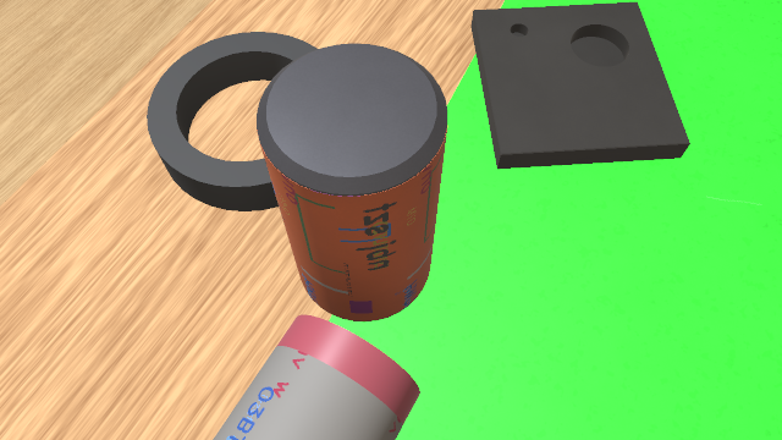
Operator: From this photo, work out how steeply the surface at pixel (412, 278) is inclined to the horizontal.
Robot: approximately 90°
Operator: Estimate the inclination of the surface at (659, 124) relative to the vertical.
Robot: approximately 90°
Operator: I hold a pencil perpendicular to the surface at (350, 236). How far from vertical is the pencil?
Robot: approximately 90°
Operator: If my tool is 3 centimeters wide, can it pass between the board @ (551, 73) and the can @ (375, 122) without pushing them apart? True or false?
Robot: true
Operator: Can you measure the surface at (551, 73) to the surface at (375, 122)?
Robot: approximately 19 centimeters
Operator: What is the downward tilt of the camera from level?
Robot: approximately 60°
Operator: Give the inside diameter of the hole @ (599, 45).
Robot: approximately 3 centimeters
